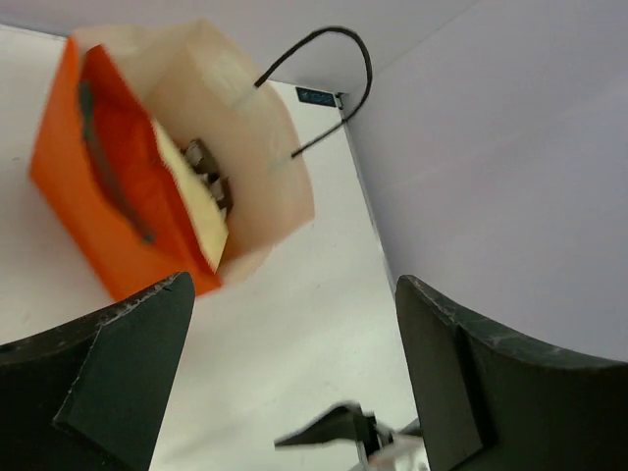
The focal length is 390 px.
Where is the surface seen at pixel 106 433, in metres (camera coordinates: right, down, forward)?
(-0.046, 0.045, 0.088)

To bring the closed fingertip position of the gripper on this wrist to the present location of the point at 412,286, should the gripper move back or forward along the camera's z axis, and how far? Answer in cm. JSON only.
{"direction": "back", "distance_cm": 2.0}

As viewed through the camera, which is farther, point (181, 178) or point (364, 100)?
point (364, 100)

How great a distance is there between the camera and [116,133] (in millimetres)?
292

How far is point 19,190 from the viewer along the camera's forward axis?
1.415 feet

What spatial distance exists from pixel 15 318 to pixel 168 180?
26.2 cm

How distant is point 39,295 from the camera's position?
1.372ft

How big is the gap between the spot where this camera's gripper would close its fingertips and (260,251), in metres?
0.195

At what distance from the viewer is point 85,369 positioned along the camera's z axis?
8.0cm

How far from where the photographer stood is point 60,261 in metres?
0.439

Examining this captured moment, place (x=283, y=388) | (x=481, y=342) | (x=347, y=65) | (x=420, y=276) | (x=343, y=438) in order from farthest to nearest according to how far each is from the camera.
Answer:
(x=420, y=276) → (x=347, y=65) → (x=283, y=388) → (x=343, y=438) → (x=481, y=342)

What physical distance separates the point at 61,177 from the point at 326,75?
56.1cm

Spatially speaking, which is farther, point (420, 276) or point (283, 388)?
point (420, 276)

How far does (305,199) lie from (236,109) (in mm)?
108

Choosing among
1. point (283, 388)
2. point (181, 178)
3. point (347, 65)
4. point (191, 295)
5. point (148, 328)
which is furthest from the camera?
point (347, 65)

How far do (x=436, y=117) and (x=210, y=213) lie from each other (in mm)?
569

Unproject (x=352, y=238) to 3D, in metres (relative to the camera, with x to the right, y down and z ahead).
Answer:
(0.092, -0.001, 0.767)

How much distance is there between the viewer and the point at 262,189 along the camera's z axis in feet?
1.215

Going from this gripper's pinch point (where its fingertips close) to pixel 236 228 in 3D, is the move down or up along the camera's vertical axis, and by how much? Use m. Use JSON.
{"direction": "up", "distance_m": 0.027}

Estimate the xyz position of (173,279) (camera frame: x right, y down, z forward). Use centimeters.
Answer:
(-4.6, 1.4, 13.4)

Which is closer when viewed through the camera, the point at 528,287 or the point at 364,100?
the point at 528,287

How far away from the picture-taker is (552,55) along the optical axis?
59.0cm

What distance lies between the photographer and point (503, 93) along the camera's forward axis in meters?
0.647

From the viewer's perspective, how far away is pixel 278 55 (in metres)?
0.664

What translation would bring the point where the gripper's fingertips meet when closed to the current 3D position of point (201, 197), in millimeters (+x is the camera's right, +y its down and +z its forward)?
(-81, -51, 167)

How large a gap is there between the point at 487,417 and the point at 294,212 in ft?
0.928
